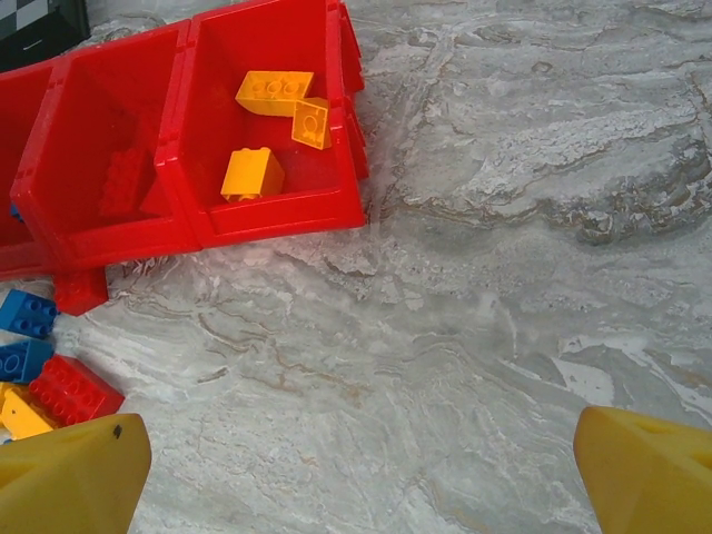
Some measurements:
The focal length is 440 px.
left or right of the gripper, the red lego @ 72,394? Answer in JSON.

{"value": "left"}

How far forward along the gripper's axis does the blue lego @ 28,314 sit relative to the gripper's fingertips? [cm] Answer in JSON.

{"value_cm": 22.2}

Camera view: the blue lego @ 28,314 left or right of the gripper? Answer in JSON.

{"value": "left"}

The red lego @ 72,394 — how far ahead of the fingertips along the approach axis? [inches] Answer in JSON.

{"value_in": 6.5}

